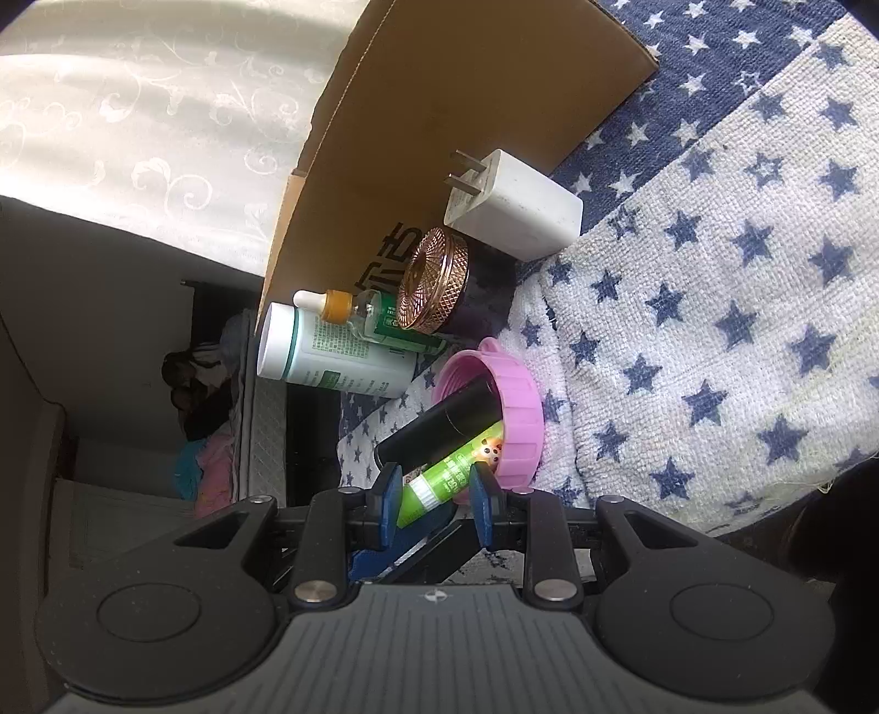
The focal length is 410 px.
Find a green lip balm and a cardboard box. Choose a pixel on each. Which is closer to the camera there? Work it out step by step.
Green lip balm: at (446, 477), depth ≈ 16.1 cm
Cardboard box: at (428, 78), depth ≈ 13.2 cm
Depths: 13.2 < 16.1
Closer: cardboard box
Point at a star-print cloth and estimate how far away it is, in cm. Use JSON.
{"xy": [700, 345], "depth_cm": 11.0}
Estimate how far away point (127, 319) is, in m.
2.121
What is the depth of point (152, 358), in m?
2.459
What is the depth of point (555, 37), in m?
0.116
